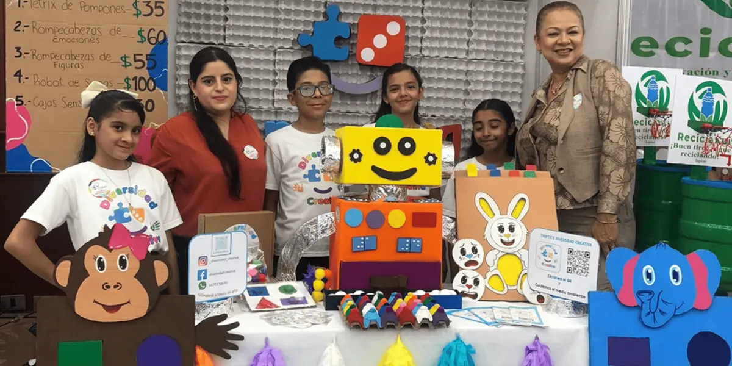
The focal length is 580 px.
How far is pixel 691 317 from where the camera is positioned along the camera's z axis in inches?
56.0

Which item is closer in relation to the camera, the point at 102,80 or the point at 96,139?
the point at 96,139

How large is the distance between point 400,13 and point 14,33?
203 cm

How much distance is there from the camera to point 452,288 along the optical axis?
1730mm

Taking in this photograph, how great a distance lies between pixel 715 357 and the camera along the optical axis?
4.64ft

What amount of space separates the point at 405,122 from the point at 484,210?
0.79 metres

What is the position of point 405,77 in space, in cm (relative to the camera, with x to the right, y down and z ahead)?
(17, -44, 244)

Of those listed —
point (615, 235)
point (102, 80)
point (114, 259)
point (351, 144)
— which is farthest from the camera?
point (102, 80)

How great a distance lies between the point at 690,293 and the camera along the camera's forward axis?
141 centimetres

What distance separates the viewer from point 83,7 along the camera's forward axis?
9.57 feet

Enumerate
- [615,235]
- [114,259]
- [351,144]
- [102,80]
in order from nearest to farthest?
[114,259], [351,144], [615,235], [102,80]

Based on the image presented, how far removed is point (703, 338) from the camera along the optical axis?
1.41 m

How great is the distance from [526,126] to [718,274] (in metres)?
0.92

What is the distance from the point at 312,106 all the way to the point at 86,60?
57.3 inches

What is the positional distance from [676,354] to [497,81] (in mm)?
2349

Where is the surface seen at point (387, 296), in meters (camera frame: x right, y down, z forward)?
(0.06, 0.32, 1.62)

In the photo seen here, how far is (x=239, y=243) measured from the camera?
1460mm

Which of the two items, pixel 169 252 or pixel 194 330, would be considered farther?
pixel 169 252

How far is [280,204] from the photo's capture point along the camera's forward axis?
2.23 m

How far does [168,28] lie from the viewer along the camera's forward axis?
305 centimetres

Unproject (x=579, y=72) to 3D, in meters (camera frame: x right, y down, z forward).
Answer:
(0.75, -0.39, 2.04)

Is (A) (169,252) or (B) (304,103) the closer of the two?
(A) (169,252)

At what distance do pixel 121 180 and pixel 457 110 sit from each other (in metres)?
2.22
